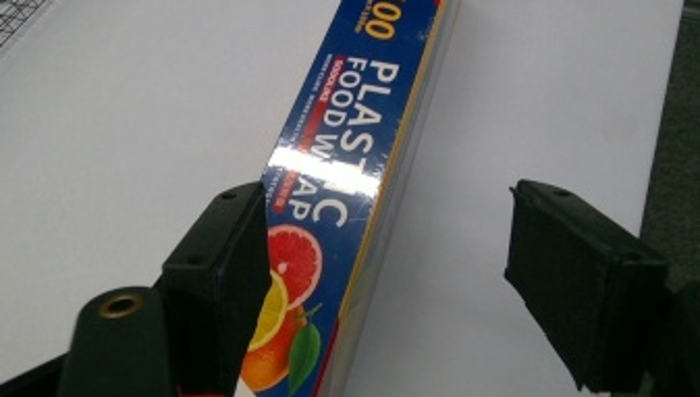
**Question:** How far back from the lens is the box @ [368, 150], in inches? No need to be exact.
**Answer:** Looks like 8 in.

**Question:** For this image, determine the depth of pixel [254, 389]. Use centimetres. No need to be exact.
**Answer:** Looks like 16 cm.

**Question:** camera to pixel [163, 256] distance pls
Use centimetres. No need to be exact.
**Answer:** About 24 cm.

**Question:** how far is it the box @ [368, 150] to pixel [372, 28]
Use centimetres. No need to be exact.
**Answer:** About 7 cm, straight-line.

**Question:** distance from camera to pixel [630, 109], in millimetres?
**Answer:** 247 mm from the camera.

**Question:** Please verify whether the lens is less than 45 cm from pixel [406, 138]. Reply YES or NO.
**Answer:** YES

